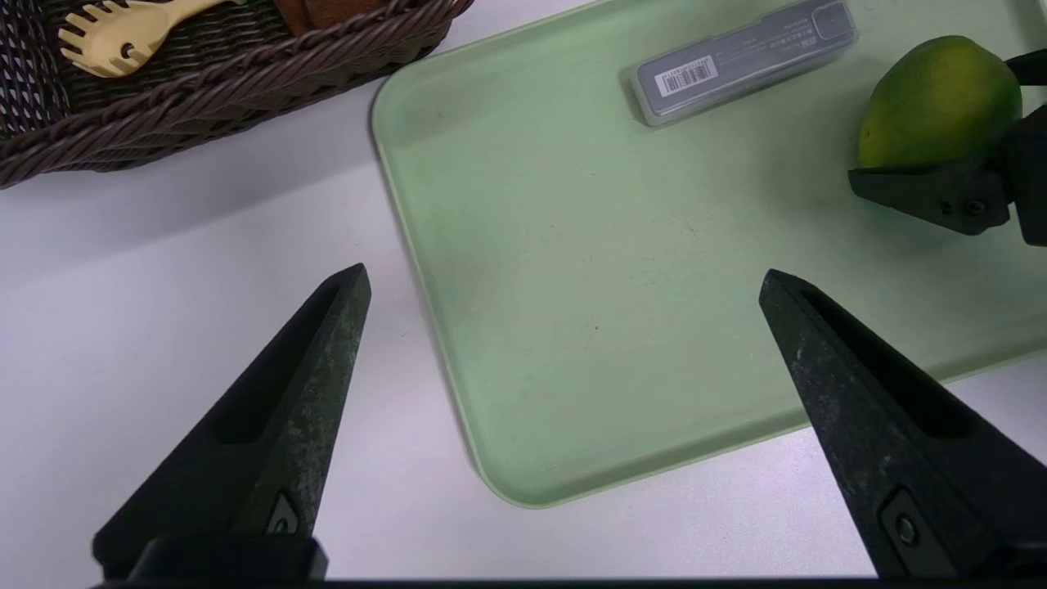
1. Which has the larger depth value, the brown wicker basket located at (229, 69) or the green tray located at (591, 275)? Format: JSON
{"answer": "green tray"}
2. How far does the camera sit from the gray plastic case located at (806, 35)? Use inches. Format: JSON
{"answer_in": 11.6}
